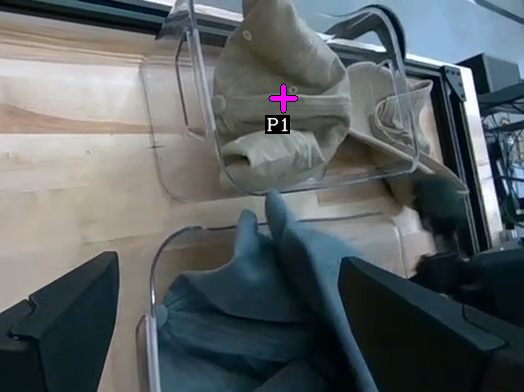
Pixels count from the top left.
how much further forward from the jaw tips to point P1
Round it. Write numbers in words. twenty-four centimetres
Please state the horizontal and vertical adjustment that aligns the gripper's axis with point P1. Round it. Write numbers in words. five centimetres right; four centimetres up
